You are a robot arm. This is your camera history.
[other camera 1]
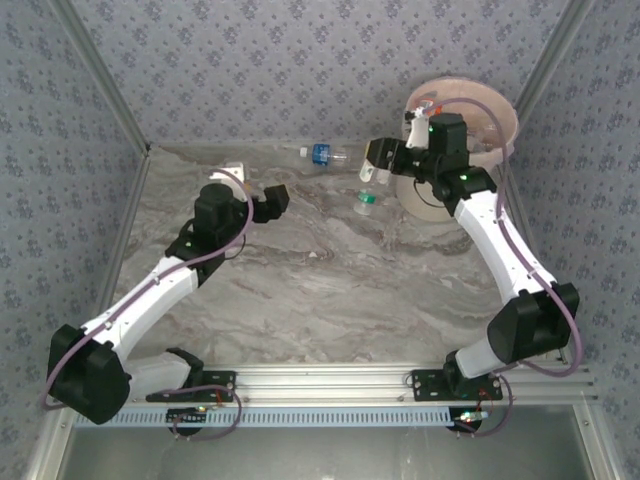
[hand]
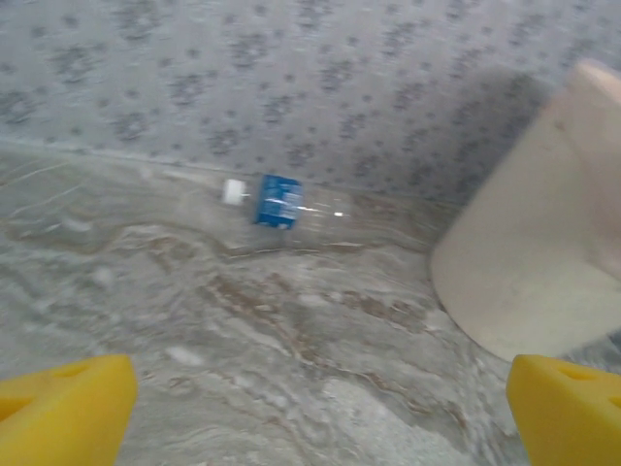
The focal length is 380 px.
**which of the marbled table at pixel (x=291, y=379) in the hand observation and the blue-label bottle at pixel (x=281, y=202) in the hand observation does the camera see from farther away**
the blue-label bottle

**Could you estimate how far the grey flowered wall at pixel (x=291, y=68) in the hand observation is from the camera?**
46.4cm

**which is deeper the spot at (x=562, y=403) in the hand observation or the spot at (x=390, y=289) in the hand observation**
the spot at (x=390, y=289) in the hand observation

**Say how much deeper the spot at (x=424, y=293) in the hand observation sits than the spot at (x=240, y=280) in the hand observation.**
10.2cm

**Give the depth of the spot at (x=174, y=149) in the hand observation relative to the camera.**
50.7cm

